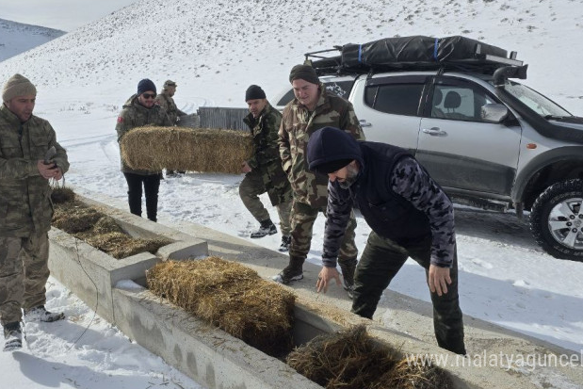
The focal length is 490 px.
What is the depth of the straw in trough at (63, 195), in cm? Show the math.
Edges: (51, 195), (76, 195)
True size: about 30.2 cm
Apparent size = 76 - 51 = 25 px
Depth = focal length * true size / apparent size = 490 * 30.2 / 25 = 591.9 cm
